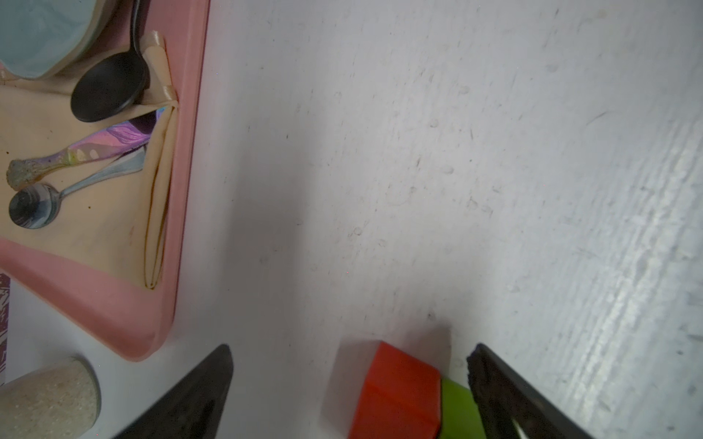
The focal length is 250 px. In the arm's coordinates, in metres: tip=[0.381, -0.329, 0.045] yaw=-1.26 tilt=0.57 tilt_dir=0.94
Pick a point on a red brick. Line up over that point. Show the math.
Red brick: at (395, 391)
Spot straight below the gripper: (372, 320)
Gap right in the picture ≈ 0.017 m
Gap up in the picture ≈ -0.013 m
Picture right, in the arm's axes = (cos(yaw), sin(yaw)) = (cos(-1.26), sin(-1.26)) = (0.306, -0.952)
Picture up, in the arm's axes = (-sin(yaw), cos(yaw)) = (0.952, 0.306)
Move = gap right × picture right + gap up × picture up = 0.017 × (0.306, -0.952) + (-0.013) × (0.952, 0.306) = (-0.007, -0.020) m
Goal = tip + move = (0.381, -0.329) + (-0.007, -0.020) = (0.374, -0.349) m
Length of the move = √((-0.007)² + (-0.020)²) = 0.021 m
Lined up before moving (within 0.02 m)? 0.021 ≥ 0.02, so no
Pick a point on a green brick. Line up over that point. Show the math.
Green brick: at (456, 409)
Spot straight below the gripper: (372, 320)
Gap right in the picture ≈ 0.038 m
Gap up in the picture ≈ -0.019 m
Picture right, in the arm's axes = (cos(yaw), sin(yaw)) = (cos(-1.26), sin(-1.26)) = (0.306, -0.952)
Picture up, in the arm's axes = (-sin(yaw), cos(yaw)) = (0.952, 0.306)
Move = gap right × picture right + gap up × picture up = 0.038 × (0.306, -0.952) + (-0.019) × (0.952, 0.306) = (-0.006, -0.042) m
Goal = tip + move = (0.381, -0.329) + (-0.006, -0.042) = (0.375, -0.371) m
Length of the move = √((-0.006)² + (-0.042)²) = 0.042 m
Lined up before moving (within 0.02 m)? 0.042 ≥ 0.02, so no
